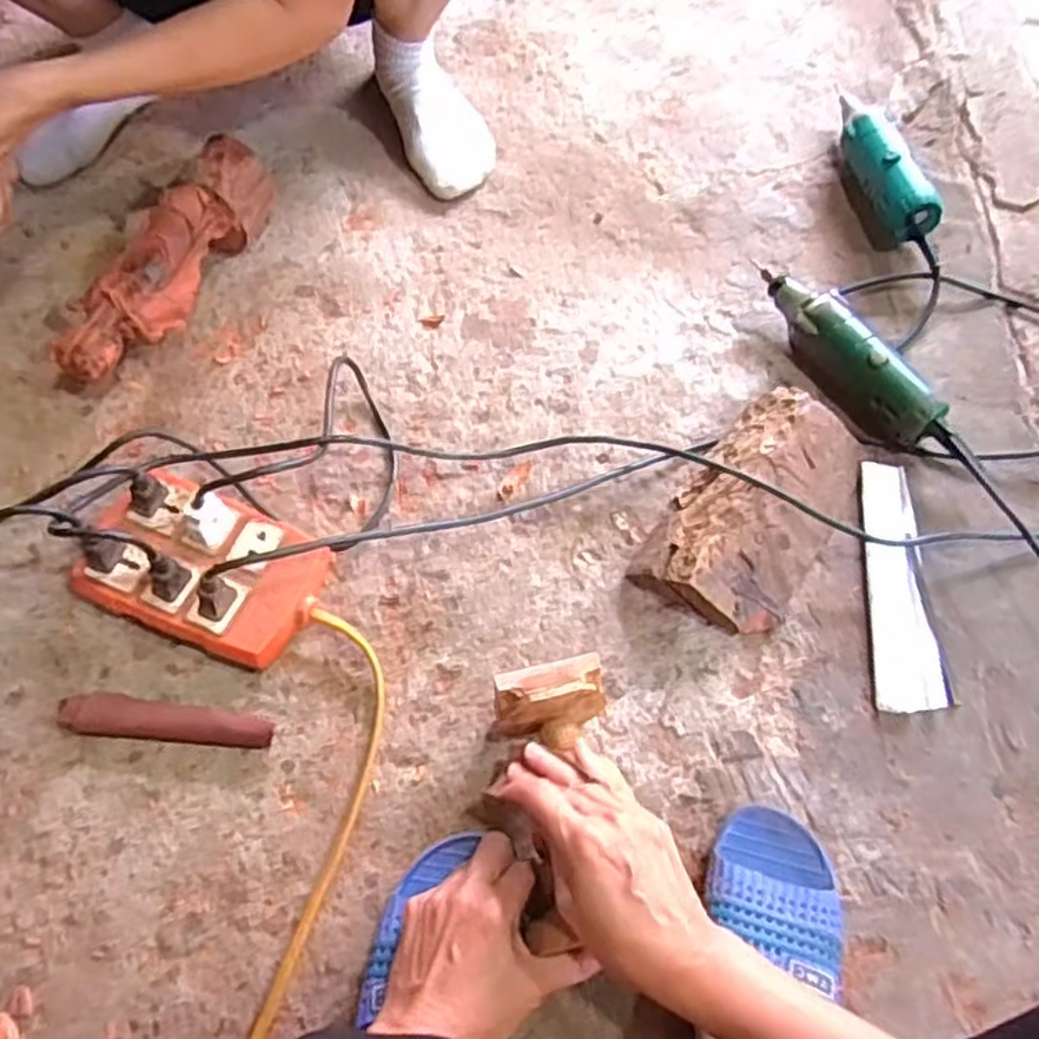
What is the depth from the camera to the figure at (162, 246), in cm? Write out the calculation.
Edge pixels: (257, 155), (66, 386)
Actual size parallel to the image plane ≈ 27.0 cm
Size in the image = √((257 - 66)² + (386 - 155)²) = 300 px
Focal length ≈ 840 px
Distance = focal length · actual size / size in the image = 840 · 27.0 / 300 = 75.6 cm
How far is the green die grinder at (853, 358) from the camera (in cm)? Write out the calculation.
Edge pixels: (759, 269), (926, 437)
Actual size parallel to the image plane ≈ 20.8 cm
Size in the image = √((926 - 759)² + (437 - 269)²) = 237 px
Distance = focal length · actual size / size in the image = 840 · 20.8 / 237 = 73.7 cm
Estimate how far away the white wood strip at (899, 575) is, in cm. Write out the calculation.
Edge pixels: (880, 462), (916, 713)
Actual size parallel to the image plane ≈ 20.2 cm
Size in the image = √((916 - 880)² + (713 - 462)²) = 254 px
Distance = focal length · actual size / size in the image = 840 · 20.2 / 254 = 66.8 cm
